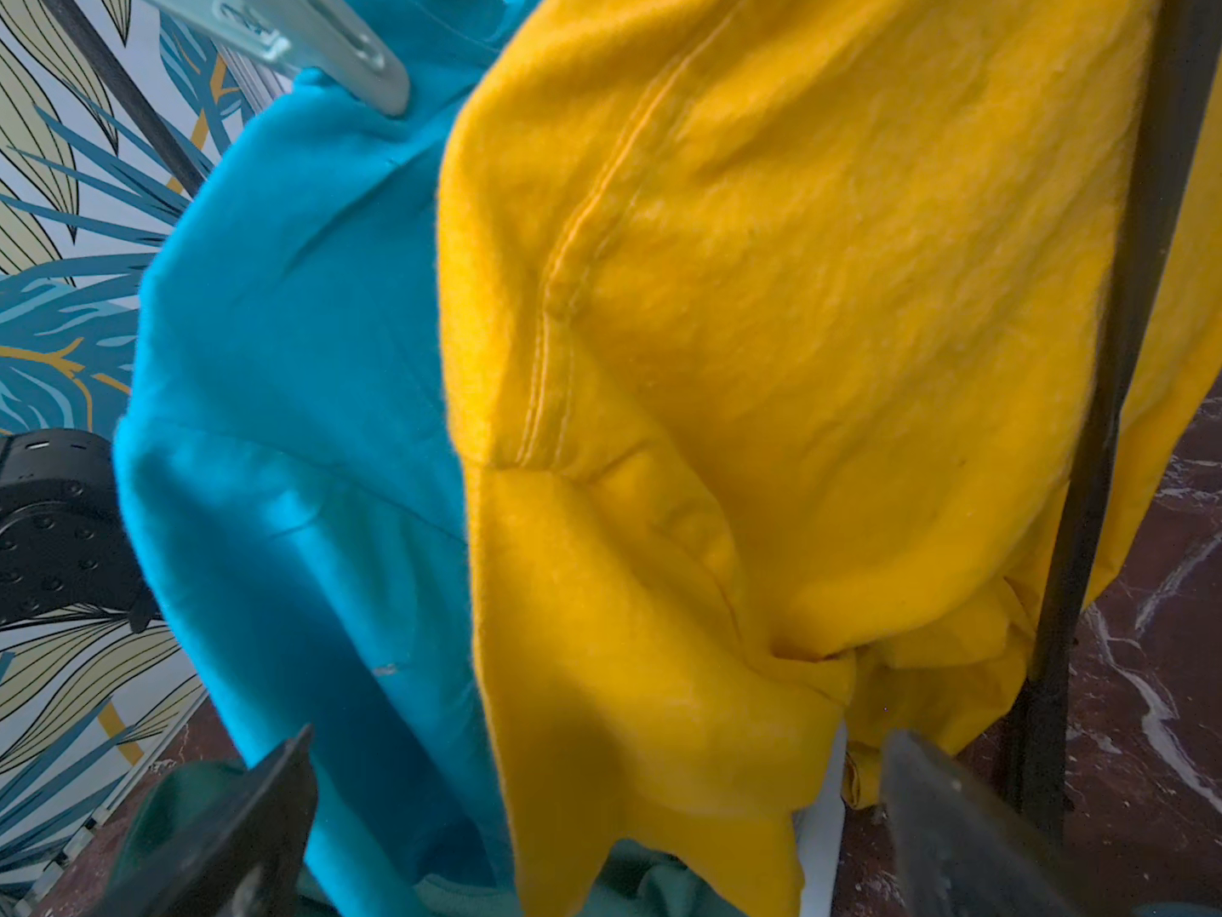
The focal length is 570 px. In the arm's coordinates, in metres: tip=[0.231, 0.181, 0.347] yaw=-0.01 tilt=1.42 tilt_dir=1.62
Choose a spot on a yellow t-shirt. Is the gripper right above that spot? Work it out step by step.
Yellow t-shirt: pixel (784, 180)
Spot straight below the gripper: below the picture
Offset right in the picture ≈ 0.058 m
Offset up in the picture ≈ 0.088 m
Picture right, in the arm's axes = (cos(yaw), sin(yaw)) = (cos(-0.01), sin(-0.01)) = (1.000, -0.010)
Picture up, in the arm's axes = (-sin(yaw), cos(yaw)) = (0.010, 1.000)
Move = offset right * picture right + offset up * picture up = 0.058 * (1.000, -0.010) + 0.088 * (0.010, 1.000) = (0.059, 0.087) m
New position = tip + move = (0.231, 0.181) + (0.059, 0.087) = (0.290, 0.268) m
Distance to move = sqrt(0.059^2 + 0.087^2) = 0.105 m
Lined up (within 0.02 m)? 0.105 >= 0.02, so no
